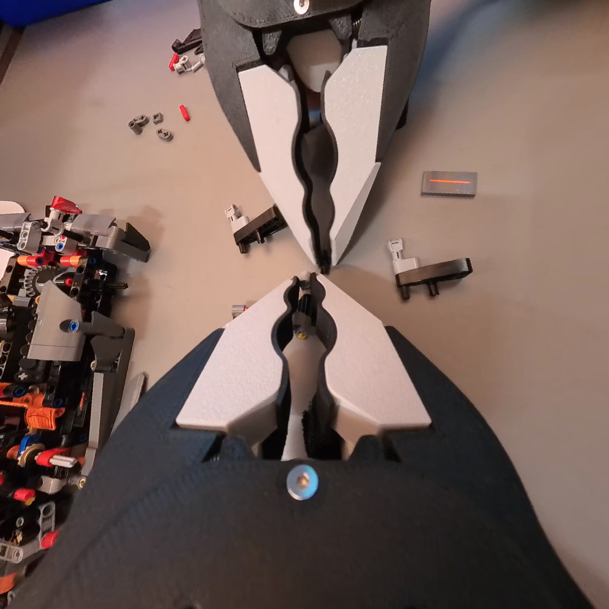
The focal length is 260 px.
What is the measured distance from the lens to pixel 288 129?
0.122 m

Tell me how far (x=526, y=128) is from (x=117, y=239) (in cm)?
28.2

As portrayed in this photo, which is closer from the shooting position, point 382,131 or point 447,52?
point 382,131

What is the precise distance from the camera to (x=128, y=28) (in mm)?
266

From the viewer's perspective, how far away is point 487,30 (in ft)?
0.608

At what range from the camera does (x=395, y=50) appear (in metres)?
0.100

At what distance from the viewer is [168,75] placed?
241 mm

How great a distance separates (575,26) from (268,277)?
10.59 inches

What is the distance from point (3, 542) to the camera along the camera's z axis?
145 mm

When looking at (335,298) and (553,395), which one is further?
(553,395)

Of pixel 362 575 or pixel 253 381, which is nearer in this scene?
pixel 362 575

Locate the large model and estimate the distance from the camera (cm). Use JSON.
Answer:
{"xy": [49, 329], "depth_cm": 14.8}

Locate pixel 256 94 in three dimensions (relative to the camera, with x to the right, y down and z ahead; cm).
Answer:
(-2.2, -9.6, 11.7)

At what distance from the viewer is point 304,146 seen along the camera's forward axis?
0.618 feet

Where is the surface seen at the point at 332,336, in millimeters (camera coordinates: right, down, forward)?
(10, 12, 93)

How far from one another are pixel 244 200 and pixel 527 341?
8.05 inches

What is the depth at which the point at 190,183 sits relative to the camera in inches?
8.26

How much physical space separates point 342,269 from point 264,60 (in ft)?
0.364
